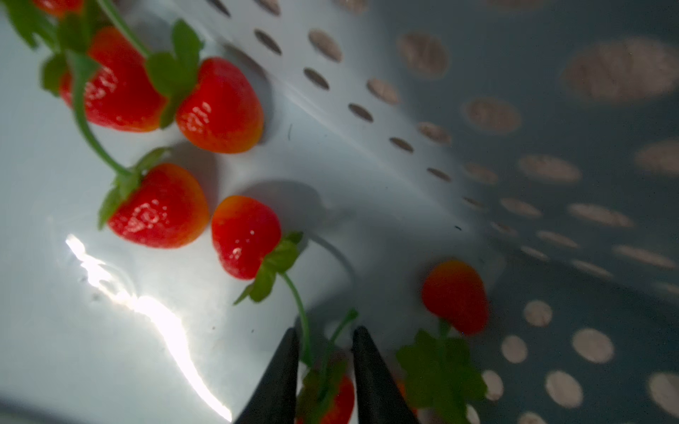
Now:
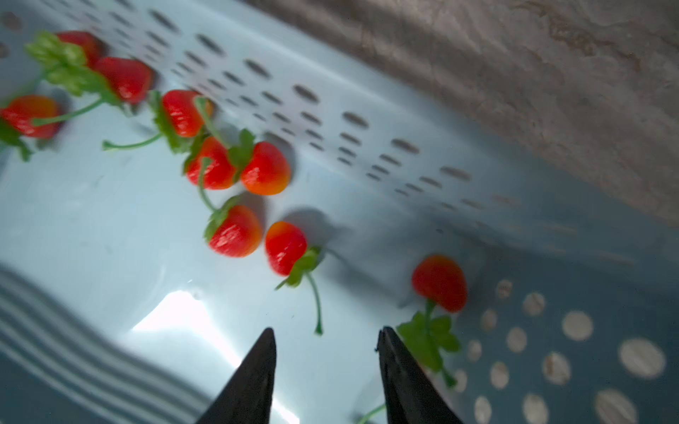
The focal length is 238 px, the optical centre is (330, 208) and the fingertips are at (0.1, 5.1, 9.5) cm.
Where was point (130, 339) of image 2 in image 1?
out of view
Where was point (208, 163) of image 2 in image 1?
[101, 74]
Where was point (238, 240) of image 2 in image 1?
[165, 223]
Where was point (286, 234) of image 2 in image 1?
[249, 217]
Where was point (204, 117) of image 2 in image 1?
out of view
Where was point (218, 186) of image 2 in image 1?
[130, 125]
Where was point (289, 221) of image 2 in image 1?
[255, 196]
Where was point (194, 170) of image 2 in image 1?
[69, 81]
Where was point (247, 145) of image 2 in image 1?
[186, 58]
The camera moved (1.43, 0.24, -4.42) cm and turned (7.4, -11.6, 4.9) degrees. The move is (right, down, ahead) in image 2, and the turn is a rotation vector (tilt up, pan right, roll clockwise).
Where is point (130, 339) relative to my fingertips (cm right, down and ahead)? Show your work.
Same point in image 1: out of view, so can't triangulate
Depth by eye ~ 13.6 cm
Right of the camera ~ -11.5 cm
Down from the camera ~ 7.0 cm
From the fingertips = (right, down, depth) - fingertips = (-11.5, 7.0, 13.6) - (0.1, 5.1, 9.5) = (-11.6, 1.9, 4.1) cm
Would the fingertips close on that exact spot? no
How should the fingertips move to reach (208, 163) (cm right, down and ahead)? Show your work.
Same point in image 1: (101, 74)
Lens distortion: small
Corrected for the turn = (101, 74) rotated by (-7.4, 11.6, -4.9) degrees = (181, 142)
Shift in x = 181 - 208 = -27 px
Pixels from centre = 181 - 330 = -149 px
Depth = (focal length * move right - pixels from centre * move ahead) / shift = (238 * 1.43 - (-149) * (-4.42)) / (-27) = (340.34 - 658.58) / (-27) = -318.24 / (-27) = 11.8 cm
Right of the camera = (x - centre x) * depth / focal length = (208 - 330) * 11.8 / 238 = -6.0 cm
Down from the camera = (y - centre y) * depth / focal length = (163 - 208) * 11.8 / 238 = -2.2 cm
From the fingertips = (right, down, depth) - fingertips = (-6.0, -2.2, 11.8) - (0.1, 5.1, 9.5) = (-6.1, -7.3, 2.3) cm
Would the fingertips close on that exact spot? no
